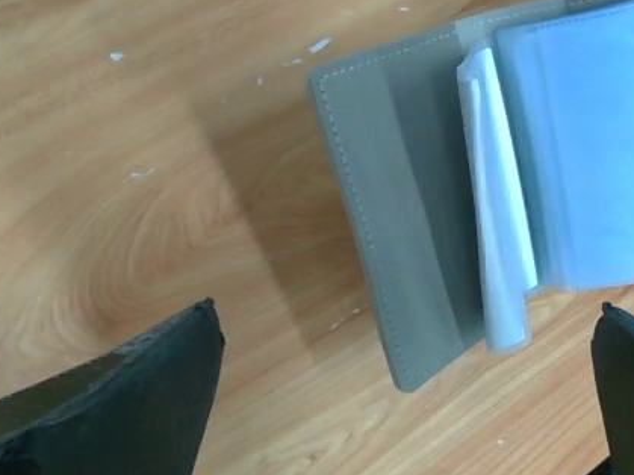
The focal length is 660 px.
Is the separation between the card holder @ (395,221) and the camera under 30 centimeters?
yes
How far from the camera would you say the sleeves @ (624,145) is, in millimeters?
around 200 millimeters
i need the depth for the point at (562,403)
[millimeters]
around 269 millimeters
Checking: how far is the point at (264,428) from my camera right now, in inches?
around 9.4 inches
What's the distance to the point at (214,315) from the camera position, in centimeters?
around 14.9 centimeters
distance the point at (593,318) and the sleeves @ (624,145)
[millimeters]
around 101 millimeters
